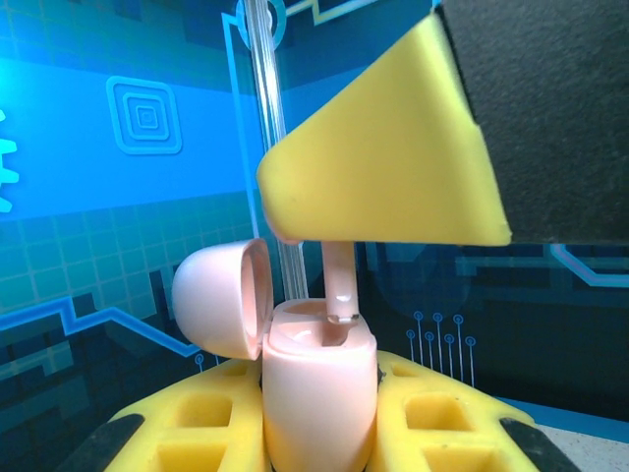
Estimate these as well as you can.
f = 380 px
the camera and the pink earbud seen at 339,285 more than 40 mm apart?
Yep.
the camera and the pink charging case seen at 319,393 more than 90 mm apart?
Nope.
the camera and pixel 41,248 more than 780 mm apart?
Nope.
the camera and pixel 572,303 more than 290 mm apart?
Yep.
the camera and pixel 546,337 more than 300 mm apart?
Yep.
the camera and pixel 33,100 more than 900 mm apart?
Nope.
